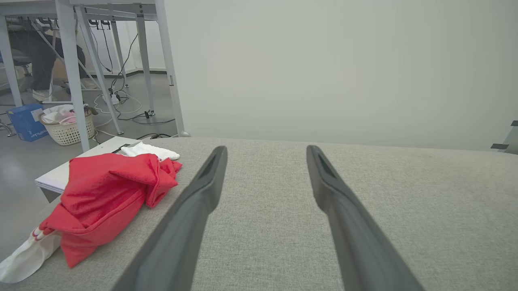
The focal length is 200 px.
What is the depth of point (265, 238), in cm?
24.2
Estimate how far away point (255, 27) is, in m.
0.562
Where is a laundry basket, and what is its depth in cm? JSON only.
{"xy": [66, 128], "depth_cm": 107.7}
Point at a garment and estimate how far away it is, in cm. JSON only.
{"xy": [105, 194], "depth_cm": 24.1}
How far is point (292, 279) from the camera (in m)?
0.203
